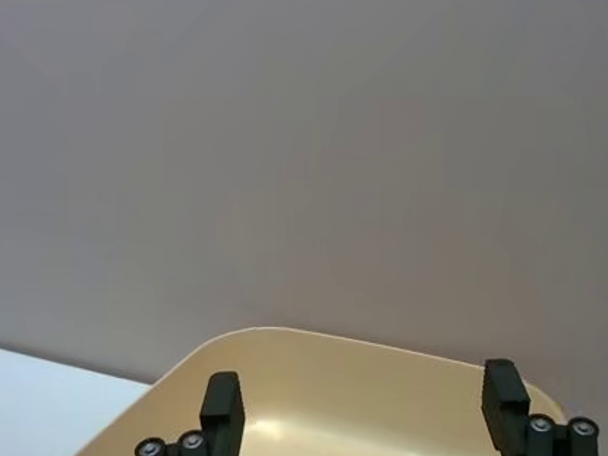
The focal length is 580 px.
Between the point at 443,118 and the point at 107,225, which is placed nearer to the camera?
the point at 443,118

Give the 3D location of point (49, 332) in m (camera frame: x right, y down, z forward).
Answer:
(-0.228, 0.094, 0.529)

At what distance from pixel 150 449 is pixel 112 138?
304mm

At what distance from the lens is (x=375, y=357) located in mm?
393

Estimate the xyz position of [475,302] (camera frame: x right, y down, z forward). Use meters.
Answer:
(0.109, 0.047, 0.356)

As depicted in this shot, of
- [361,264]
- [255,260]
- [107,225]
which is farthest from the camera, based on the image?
[107,225]

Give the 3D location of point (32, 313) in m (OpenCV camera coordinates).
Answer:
(-0.240, 0.076, 0.527)

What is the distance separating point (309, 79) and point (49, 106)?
201mm

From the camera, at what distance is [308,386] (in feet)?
1.382

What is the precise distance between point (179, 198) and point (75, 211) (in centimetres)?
9.9

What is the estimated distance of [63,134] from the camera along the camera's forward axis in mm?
430

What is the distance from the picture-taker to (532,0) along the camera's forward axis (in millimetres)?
280

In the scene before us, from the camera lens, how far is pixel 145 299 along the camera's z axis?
46.8cm

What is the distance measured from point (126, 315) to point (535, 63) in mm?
363

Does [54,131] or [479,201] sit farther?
[54,131]

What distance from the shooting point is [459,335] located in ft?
1.214

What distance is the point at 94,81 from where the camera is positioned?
401 mm

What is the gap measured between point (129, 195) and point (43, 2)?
0.135m

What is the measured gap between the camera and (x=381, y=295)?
0.381 metres

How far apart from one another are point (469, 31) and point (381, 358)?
0.216 m

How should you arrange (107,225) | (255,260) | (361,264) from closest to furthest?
(361,264) < (255,260) < (107,225)

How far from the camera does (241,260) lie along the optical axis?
0.415 m

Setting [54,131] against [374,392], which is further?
[54,131]
